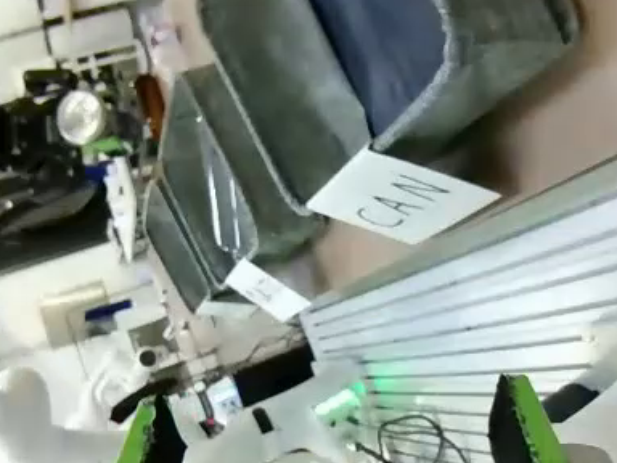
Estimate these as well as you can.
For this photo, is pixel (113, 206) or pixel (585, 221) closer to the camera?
Pixel (585, 221)

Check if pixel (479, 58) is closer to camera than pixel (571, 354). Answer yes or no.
Yes

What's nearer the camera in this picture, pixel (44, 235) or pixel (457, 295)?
Pixel (457, 295)

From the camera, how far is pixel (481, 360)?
49.2 cm

